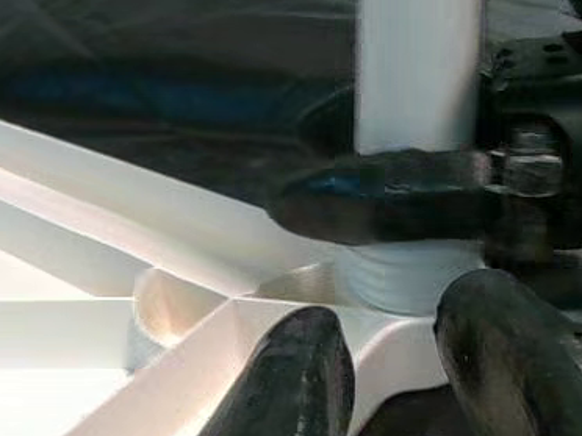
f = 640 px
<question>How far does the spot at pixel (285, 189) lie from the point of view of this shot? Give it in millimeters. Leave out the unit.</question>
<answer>169</answer>
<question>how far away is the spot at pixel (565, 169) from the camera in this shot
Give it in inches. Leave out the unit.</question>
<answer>6.1</answer>
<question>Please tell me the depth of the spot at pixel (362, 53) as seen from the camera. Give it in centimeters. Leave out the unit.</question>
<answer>17.2</answer>
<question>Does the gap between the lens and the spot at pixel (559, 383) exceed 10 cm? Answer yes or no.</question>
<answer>No</answer>
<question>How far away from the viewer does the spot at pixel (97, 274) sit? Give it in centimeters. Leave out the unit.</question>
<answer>25.2</answer>
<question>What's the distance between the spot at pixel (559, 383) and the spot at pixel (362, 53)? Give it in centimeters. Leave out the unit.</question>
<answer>12.4</answer>
